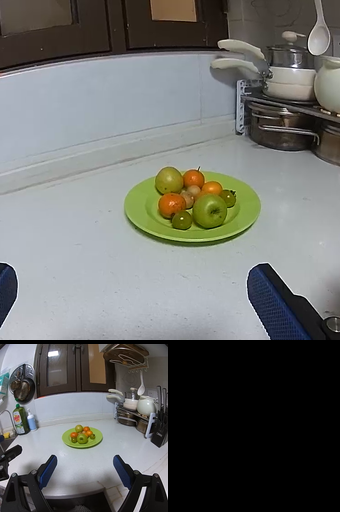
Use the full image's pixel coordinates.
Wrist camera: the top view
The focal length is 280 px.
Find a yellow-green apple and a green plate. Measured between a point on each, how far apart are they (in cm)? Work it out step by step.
Yellow-green apple: pixel (168, 179), depth ≈ 47.1 cm
Green plate: pixel (245, 213), depth ≈ 40.1 cm
Difference across the image ≈ 12.2 cm
Depth difference = 47.1 - 40.1 = 7.0 cm
Total distance = sqrt(difference across the image^2 + depth difference^2) = sqrt(12.2^2 + 7.0^2) = 14.1 cm
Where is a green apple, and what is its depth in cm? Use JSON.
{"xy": [209, 210], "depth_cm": 37.4}
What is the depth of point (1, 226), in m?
0.455
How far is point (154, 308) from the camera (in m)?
0.282
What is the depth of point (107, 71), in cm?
59.0
